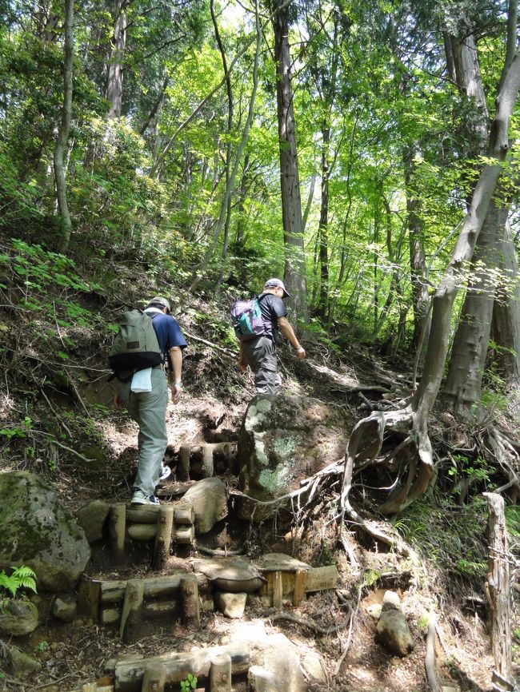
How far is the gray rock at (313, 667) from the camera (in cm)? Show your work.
Endpoints: (308, 650), (318, 684)
Actual size ≈ 28.1 cm
Size in pixels = √((318 - 308)² + (684 - 650)²) = 35 px
Focal length ≈ 420 px
Distance from the camera = focal length · actual size / size in pixels = 420 · 28.1 / 35 = 337.2 cm
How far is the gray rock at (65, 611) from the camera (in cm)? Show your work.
Endpoints: (64, 597), (64, 622)
Actual size ≈ 19.0 cm
Size in pixels = 622 - 597 = 25 px
Distance from the camera = focal length · actual size / size in pixels = 420 · 19.0 / 25 = 319.2 cm
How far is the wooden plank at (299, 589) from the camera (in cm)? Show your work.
Endpoints: (300, 568), (298, 604)
Actual size ≈ 33.6 cm
Size in pixels = √((300 - 298)² + (604 - 568)²) = 36 px
Distance from the camera = focal length · actual size / size in pixels = 420 · 33.6 / 36 = 392.0 cm
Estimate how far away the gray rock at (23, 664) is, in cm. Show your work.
Endpoints: (8, 663), (40, 663)
Actual size ≈ 21.7 cm
Size in pixels = 40 - 8 = 32 px
Distance from the camera = focal length · actual size / size in pixels = 420 · 21.7 / 32 = 284.8 cm
